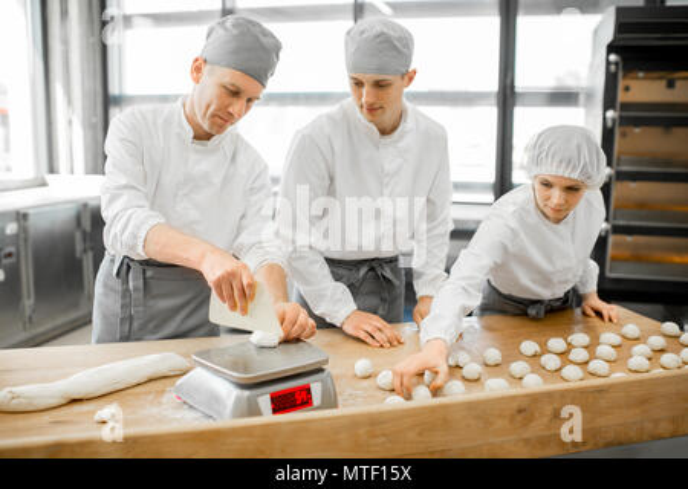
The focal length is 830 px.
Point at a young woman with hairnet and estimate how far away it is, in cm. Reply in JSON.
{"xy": [525, 251], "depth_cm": 210.1}
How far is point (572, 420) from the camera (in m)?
1.46
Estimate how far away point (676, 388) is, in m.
1.52
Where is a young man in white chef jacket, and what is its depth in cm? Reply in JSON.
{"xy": [367, 196], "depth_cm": 217.6}
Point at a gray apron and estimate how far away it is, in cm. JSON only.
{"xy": [149, 301], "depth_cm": 202.0}
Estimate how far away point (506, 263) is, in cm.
213.6
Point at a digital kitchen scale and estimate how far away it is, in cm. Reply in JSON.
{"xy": [259, 381], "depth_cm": 150.2}
